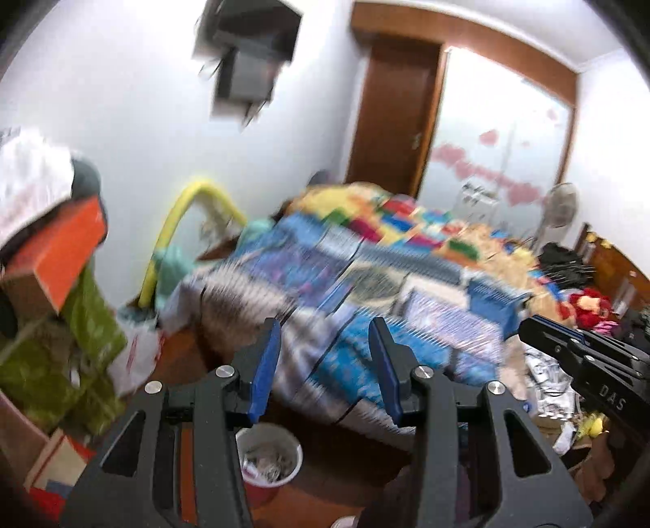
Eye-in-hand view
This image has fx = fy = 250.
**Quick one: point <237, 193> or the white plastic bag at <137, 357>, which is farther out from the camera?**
Point <237, 193>.

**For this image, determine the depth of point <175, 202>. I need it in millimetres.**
About 1023 mm.

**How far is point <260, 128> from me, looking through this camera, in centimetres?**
About 139.9 cm.

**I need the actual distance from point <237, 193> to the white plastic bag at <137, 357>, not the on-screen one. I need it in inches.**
About 44.0 in.

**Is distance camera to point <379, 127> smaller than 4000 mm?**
Yes.

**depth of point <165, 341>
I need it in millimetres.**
About 878 mm.

